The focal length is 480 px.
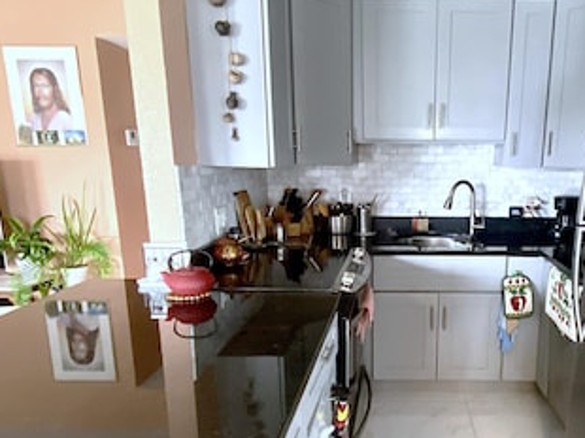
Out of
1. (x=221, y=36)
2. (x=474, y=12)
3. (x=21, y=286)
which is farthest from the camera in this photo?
(x=21, y=286)

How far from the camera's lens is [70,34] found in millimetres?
3276

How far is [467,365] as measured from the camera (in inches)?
102

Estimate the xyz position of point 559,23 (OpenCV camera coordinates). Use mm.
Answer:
(1451, -1065, 2444)

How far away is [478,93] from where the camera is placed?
264 cm

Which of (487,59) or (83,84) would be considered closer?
(487,59)

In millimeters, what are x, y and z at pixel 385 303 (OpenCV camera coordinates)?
(545, 488, 2674)

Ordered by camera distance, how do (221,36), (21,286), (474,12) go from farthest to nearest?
(21,286) > (474,12) > (221,36)

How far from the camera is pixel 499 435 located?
220 centimetres

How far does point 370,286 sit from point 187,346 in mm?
1353

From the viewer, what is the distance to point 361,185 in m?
3.13

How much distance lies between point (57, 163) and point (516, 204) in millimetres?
2857

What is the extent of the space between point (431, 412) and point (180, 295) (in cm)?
160

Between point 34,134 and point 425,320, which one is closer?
point 425,320

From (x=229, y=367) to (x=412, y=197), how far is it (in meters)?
2.22

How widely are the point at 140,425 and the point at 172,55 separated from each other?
1.51 m

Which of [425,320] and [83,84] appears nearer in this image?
[425,320]

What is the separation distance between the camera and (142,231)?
3.75 meters

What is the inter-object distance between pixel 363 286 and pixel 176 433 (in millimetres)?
1307

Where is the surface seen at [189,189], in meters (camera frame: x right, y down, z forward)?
(-0.39, -0.11, 2.18)

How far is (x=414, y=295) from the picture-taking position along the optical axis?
2.63 m

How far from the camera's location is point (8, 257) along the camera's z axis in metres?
3.52

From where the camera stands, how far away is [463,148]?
9.67 ft
